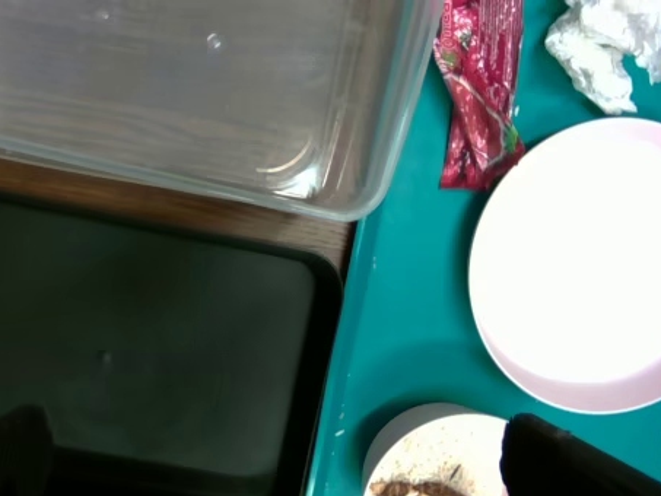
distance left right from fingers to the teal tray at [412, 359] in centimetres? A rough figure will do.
right 9

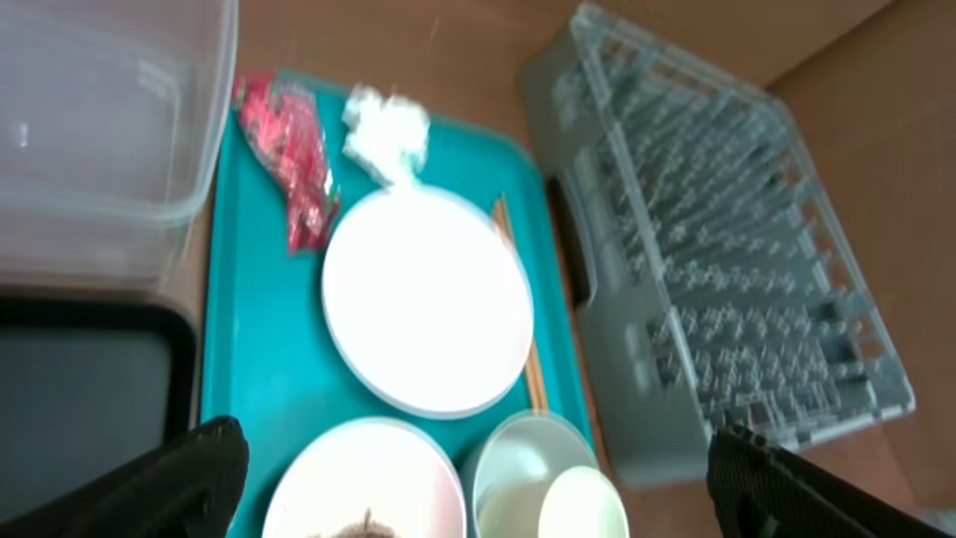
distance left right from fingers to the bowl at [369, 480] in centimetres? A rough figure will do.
left 7

